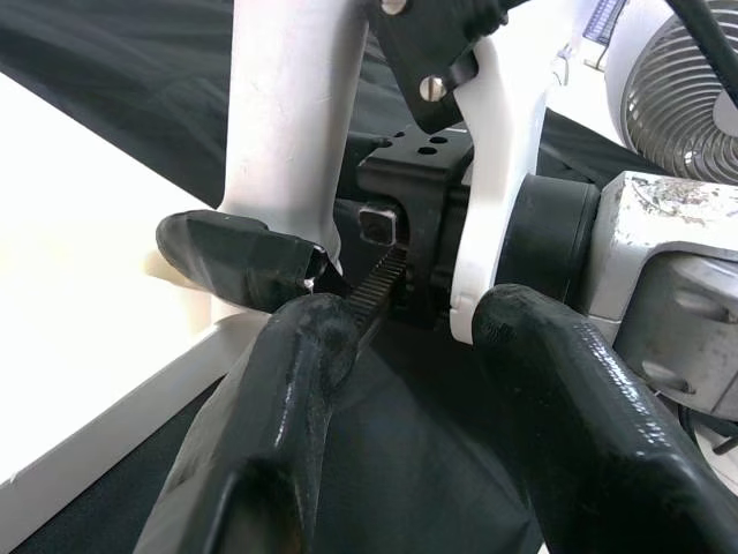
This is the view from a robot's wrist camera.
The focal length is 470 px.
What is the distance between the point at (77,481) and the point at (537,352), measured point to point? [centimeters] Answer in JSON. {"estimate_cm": 12.3}
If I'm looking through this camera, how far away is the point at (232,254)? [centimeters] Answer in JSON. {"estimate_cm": 12.3}
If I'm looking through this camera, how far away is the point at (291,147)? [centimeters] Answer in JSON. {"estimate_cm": 12.9}
